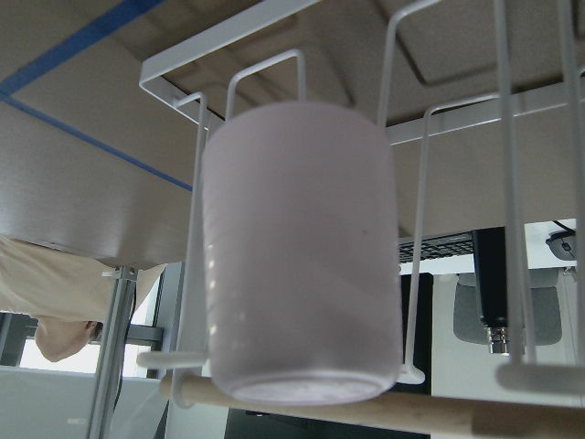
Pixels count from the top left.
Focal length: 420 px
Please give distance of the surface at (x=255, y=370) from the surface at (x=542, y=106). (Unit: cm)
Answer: 22.1 cm
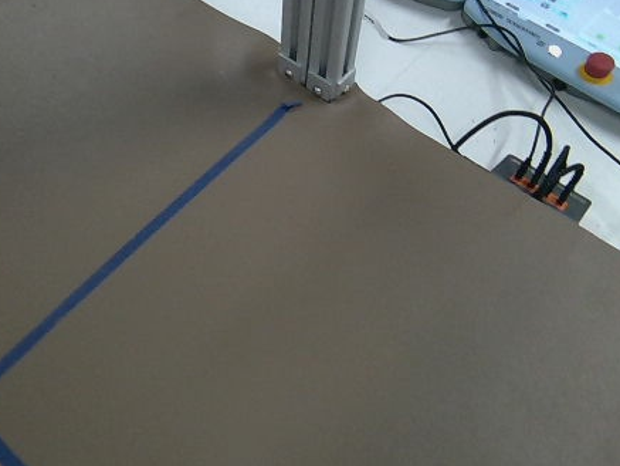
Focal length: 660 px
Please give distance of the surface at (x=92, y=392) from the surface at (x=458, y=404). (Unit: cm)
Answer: 24.4 cm
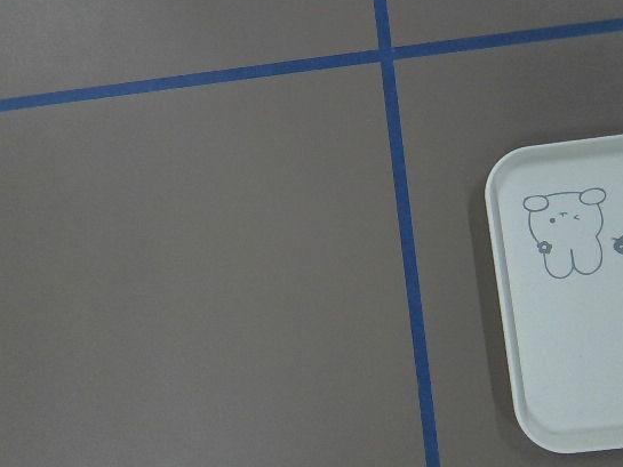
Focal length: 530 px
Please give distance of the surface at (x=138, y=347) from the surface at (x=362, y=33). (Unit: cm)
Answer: 30.1 cm
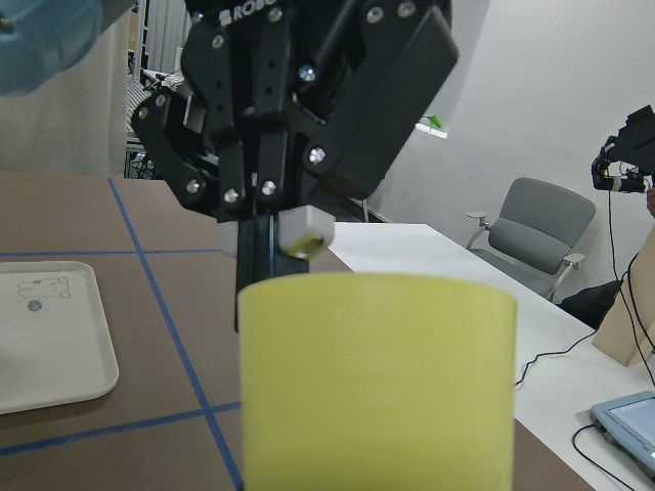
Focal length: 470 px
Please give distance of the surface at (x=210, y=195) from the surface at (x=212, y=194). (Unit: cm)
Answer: 0.1 cm
